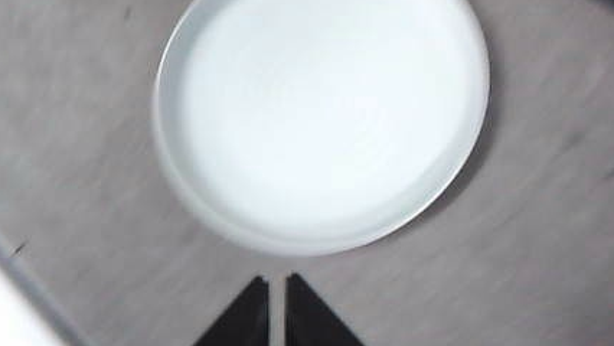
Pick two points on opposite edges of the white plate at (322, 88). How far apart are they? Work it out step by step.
Physical size ≈ 18.7 cm
Edge pixels: (154, 94), (487, 94)
Apparent size = 487 - 154 = 333 px
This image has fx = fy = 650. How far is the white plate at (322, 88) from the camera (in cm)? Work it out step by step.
Depth = focal length * physical size / apparent size = 650 * 18.7 / 333 = 36.5 cm
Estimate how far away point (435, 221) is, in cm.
34.3
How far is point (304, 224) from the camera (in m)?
0.352
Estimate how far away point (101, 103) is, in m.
0.407
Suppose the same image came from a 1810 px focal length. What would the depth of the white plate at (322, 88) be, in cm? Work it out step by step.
Depth = focal length * physical size / apparent size = 1810 * 18.7 / 333 = 101.6 cm
